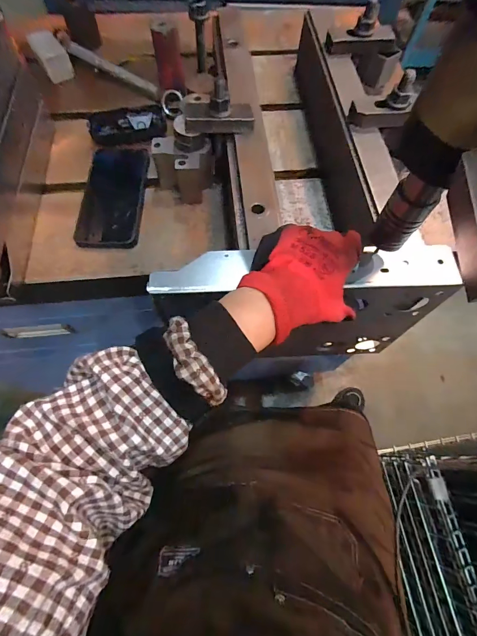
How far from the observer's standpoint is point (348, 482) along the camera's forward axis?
1.649ft

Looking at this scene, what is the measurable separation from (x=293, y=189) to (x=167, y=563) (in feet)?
1.642

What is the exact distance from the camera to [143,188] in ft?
1.476

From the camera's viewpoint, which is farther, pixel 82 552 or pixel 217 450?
pixel 217 450

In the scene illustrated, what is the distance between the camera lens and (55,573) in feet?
0.523

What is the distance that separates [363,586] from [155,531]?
0.255 m

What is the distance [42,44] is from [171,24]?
253mm

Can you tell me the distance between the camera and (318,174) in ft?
1.528

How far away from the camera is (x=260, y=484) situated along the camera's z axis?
0.466m

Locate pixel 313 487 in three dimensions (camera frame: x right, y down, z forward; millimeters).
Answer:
(113, 255, 478)

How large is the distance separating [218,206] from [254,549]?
0.421 meters

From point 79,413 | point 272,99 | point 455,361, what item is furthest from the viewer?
point 455,361

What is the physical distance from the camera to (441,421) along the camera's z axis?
114.7cm

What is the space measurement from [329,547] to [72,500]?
0.348m

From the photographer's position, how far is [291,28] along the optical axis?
0.621m

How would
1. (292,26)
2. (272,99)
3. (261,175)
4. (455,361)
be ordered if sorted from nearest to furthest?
(261,175), (272,99), (292,26), (455,361)

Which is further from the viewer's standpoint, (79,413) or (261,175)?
(261,175)

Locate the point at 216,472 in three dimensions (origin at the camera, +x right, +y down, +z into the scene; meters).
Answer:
(-0.033, 0.232, 0.477)

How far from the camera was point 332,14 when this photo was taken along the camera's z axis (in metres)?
0.506

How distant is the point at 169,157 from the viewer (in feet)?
1.358

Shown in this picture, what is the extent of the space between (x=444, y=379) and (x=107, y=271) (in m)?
1.217

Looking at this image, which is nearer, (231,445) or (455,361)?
(231,445)

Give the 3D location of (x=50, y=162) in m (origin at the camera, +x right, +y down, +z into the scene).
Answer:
(-0.282, -0.233, 0.475)
